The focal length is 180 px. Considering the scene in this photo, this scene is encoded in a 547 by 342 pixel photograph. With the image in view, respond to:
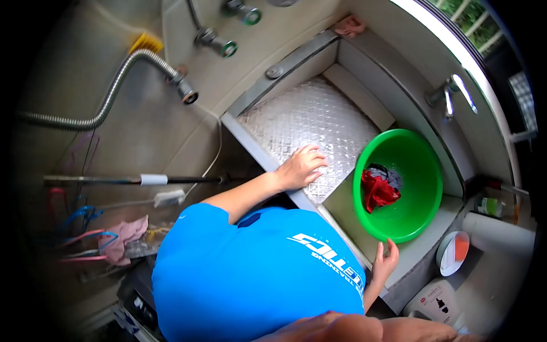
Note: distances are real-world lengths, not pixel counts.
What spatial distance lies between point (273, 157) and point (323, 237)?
26.1cm

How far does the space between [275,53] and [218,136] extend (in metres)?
0.328

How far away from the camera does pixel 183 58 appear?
0.235 meters

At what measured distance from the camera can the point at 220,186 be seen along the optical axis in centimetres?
78.8

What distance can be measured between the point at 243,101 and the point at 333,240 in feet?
1.406

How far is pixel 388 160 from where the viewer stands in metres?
0.580

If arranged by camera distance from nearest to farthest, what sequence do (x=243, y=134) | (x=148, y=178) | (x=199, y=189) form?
1. (x=148, y=178)
2. (x=243, y=134)
3. (x=199, y=189)

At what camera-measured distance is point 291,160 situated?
407mm

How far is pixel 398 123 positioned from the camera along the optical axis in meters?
0.531

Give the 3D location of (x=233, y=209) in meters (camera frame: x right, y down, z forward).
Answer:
(-0.090, 0.068, 0.359)

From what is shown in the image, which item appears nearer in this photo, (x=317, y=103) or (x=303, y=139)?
(x=303, y=139)

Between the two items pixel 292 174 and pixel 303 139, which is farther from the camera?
pixel 303 139

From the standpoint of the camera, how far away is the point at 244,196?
0.375 meters

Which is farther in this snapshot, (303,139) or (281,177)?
(303,139)

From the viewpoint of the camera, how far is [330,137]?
510 millimetres

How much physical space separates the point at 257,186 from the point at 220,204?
0.092 metres

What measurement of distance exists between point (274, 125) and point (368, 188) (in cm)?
38.5

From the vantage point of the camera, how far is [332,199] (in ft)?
2.129

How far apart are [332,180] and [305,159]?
0.131 m

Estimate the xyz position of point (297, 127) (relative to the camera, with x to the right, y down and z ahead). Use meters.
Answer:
(0.064, -0.146, 0.506)

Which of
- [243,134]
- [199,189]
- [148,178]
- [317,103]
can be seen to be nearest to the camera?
[148,178]

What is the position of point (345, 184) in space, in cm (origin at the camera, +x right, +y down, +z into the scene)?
(26.5, 3.1, 63.1)

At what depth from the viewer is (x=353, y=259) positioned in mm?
296
